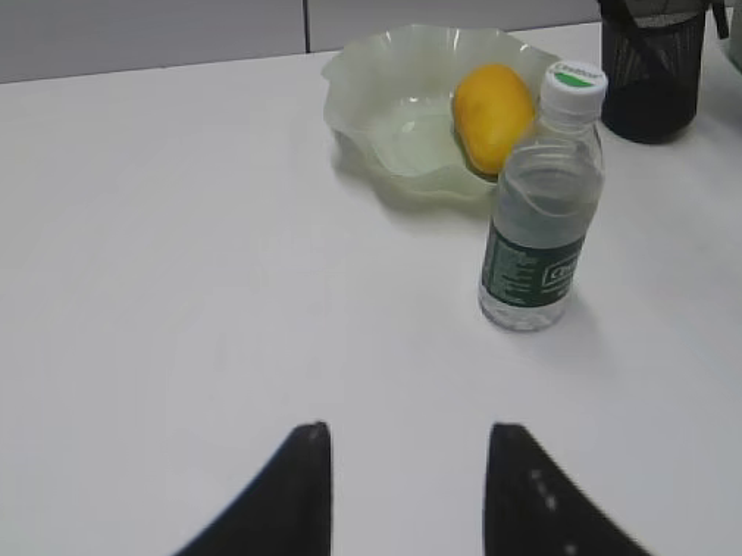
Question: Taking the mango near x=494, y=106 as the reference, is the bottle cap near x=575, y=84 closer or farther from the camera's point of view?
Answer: closer

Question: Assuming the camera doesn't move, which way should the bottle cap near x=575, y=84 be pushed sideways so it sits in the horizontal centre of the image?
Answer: left

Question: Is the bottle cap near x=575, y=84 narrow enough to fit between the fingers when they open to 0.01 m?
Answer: no

